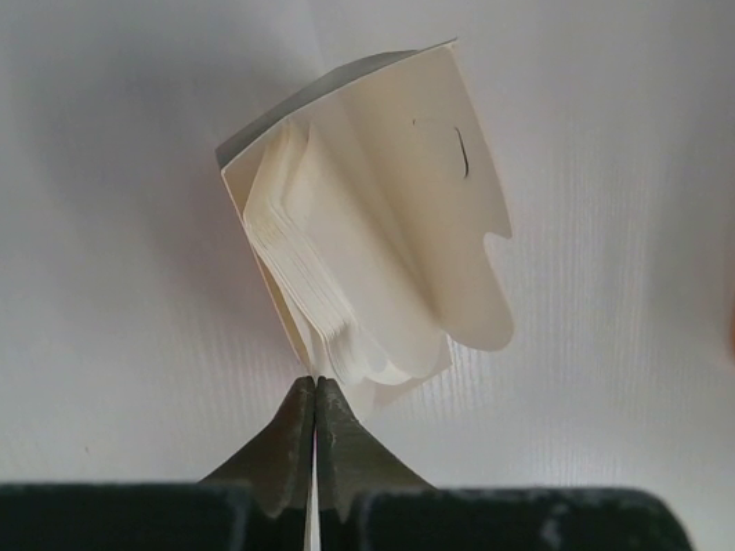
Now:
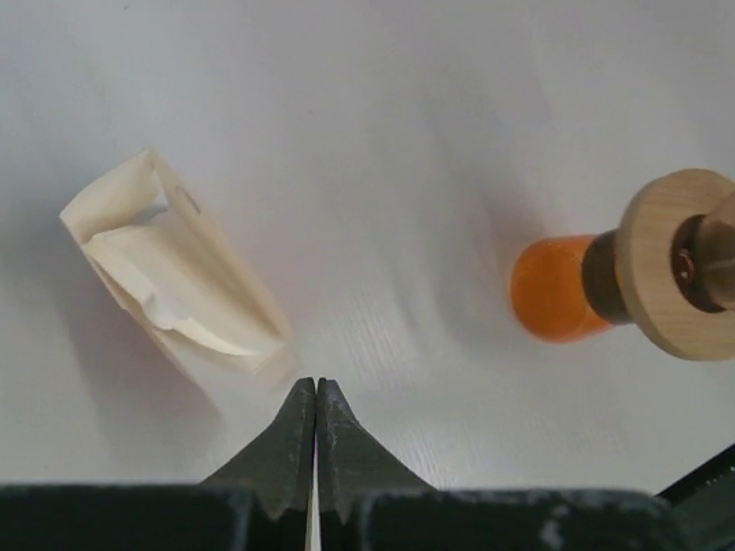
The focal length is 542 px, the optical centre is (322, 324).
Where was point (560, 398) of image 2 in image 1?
out of view
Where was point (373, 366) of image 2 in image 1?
[543, 379]
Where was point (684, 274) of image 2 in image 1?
out of view
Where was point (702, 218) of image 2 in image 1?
out of view
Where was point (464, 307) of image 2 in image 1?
[681, 319]
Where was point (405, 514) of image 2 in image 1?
on the gripper
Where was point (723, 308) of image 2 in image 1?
out of view
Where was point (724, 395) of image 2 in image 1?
out of view
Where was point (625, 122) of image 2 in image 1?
out of view
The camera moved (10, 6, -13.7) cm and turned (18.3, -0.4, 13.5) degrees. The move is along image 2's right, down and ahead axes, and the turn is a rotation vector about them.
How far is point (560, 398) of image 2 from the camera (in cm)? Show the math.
Same point in image 1: out of view, so can't triangulate
Depth ≈ 45.8 cm
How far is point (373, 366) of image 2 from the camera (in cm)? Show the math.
Same point in image 1: (543, 379)
Lens distortion: small
With the camera's turn undone = (543, 379) rotated by (-18.3, 0.4, -13.5) degrees = (592, 504)
Shift in x = 592 - 373 = 219 px
Pixels from centre = 592 - 322 = 270 px
Depth = (focal length · move right - pixels from centre · move ahead) / shift = (542 · 10 - 270 · (-13.7)) / 219 = (5420 - (-3699)) / 219 = 9119 / 219 = 41.6 cm
